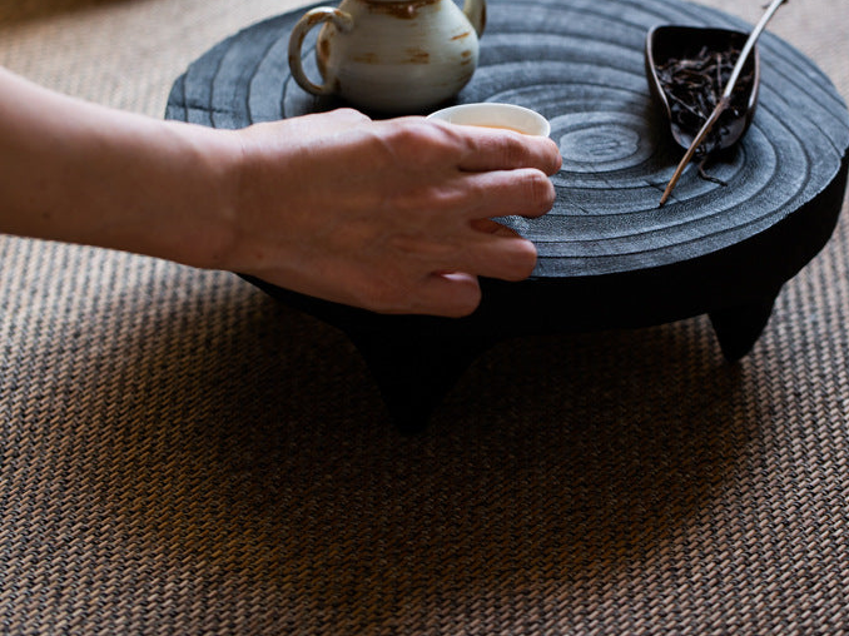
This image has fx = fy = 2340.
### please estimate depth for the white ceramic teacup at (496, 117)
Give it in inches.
The depth is 45.1 in.

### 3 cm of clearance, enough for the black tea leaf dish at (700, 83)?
no

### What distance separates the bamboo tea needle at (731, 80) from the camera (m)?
Roughly 1.170 m from the viewpoint.

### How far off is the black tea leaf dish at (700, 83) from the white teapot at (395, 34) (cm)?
The distance is about 16.0 cm.

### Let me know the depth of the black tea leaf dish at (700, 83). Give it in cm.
Maybe 119.0 cm.

